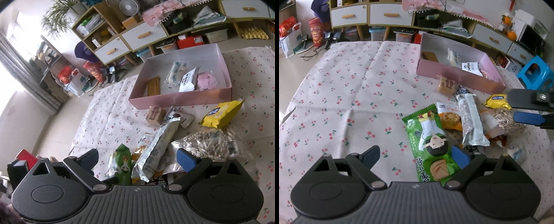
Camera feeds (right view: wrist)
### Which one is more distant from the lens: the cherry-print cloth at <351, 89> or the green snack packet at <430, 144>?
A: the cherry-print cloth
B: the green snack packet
A: the cherry-print cloth

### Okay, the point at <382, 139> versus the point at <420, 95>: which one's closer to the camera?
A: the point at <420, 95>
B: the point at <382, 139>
B: the point at <382, 139>

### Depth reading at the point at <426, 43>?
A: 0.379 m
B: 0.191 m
A: 0.379 m

